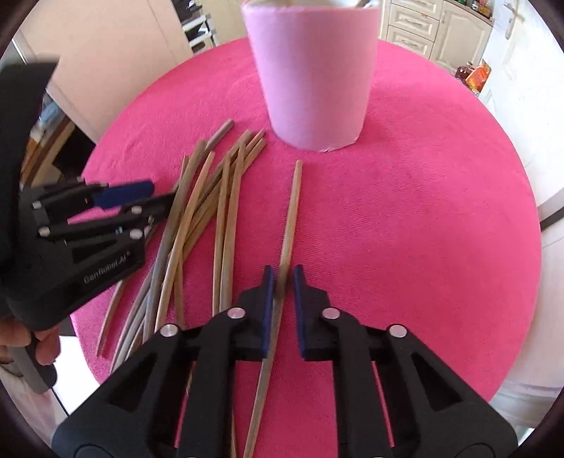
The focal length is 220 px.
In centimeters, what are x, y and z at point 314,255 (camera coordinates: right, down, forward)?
(2.0, 2.4, 13.6)

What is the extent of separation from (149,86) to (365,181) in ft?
1.168

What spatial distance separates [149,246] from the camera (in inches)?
5.95

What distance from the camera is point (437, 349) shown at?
9.9cm

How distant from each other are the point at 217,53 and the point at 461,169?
367mm

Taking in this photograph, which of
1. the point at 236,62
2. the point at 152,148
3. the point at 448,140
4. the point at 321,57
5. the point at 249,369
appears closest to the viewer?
the point at 321,57

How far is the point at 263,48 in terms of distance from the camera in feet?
0.315

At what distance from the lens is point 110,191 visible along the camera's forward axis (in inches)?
5.04

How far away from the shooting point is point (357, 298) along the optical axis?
122mm

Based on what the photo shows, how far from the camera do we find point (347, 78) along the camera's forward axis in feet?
0.334

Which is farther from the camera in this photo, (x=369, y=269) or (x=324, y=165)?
(x=324, y=165)

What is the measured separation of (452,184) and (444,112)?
0.098 metres

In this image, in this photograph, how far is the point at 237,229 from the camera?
0.149 meters

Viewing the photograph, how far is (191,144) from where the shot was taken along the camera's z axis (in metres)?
0.188

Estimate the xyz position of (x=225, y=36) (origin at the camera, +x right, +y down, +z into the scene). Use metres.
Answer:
(-0.473, -1.488, 1.278)

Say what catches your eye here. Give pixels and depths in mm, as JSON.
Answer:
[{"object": "single stick", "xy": [289, 218], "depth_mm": 143}, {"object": "cup", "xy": [314, 74], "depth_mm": 100}]

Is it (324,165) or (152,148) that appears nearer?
(324,165)

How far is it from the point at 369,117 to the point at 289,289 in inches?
6.32
